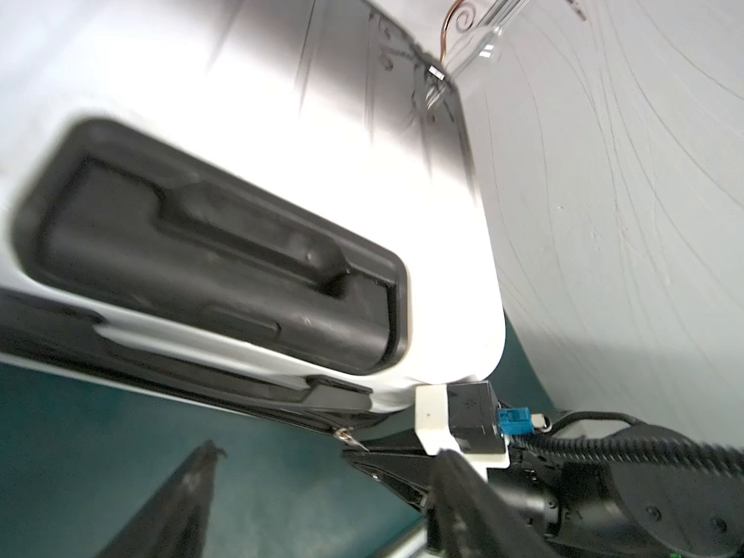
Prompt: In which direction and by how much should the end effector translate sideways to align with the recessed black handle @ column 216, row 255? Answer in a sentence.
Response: Compared with the fingertips, the recessed black handle @ column 216, row 255 sits off to the side by 0.050 m left.

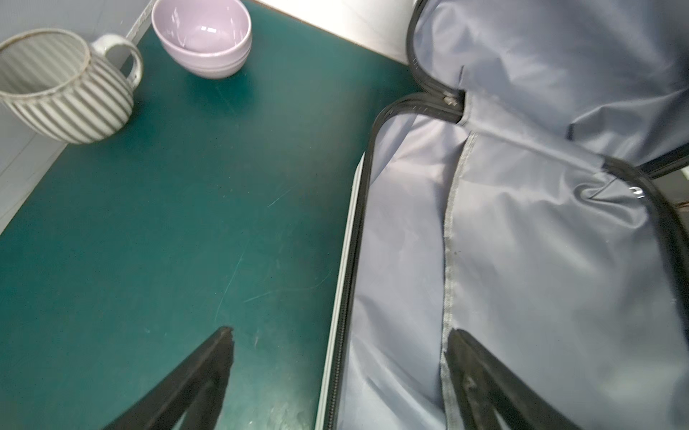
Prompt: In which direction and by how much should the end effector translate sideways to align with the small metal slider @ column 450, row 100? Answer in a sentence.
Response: Compared with the fingertips, the small metal slider @ column 450, row 100 sits off to the side by 0.128 m right.

